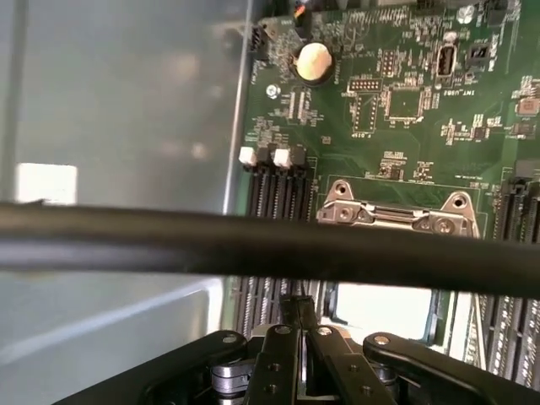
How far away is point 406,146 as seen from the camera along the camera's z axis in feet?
0.538

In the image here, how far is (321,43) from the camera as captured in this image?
0.181 m

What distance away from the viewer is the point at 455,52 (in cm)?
14.4

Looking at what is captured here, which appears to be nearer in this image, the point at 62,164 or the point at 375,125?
the point at 62,164

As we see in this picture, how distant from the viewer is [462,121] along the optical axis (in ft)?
0.506

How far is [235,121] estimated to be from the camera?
7.68 inches

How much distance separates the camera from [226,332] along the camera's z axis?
0.113 meters

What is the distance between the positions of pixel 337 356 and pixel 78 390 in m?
0.099

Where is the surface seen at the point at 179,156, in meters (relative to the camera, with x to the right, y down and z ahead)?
(-0.043, -0.023, 0.156)

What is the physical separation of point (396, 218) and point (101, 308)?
0.440ft

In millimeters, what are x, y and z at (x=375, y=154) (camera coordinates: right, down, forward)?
(53, -26, 170)

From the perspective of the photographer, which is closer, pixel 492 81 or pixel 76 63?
pixel 76 63

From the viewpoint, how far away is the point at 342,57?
0.579 feet

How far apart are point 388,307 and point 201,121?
12.9 cm

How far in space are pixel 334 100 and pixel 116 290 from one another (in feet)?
0.457

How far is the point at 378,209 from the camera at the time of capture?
16.5 cm

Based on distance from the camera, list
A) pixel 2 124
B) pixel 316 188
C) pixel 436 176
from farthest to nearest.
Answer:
pixel 316 188 > pixel 436 176 > pixel 2 124
